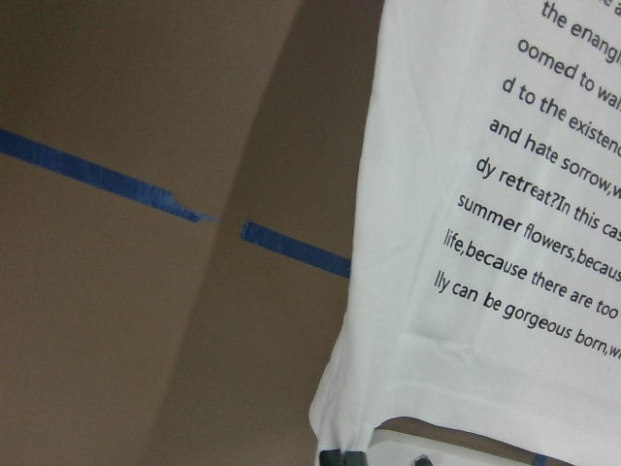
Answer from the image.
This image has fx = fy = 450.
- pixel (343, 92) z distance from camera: 23 centimeters.
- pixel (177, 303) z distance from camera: 23 centimeters.
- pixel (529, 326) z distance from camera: 26 centimeters.
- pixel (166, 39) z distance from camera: 21 centimeters.
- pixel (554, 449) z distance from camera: 28 centimeters.
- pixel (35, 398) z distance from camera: 22 centimeters.
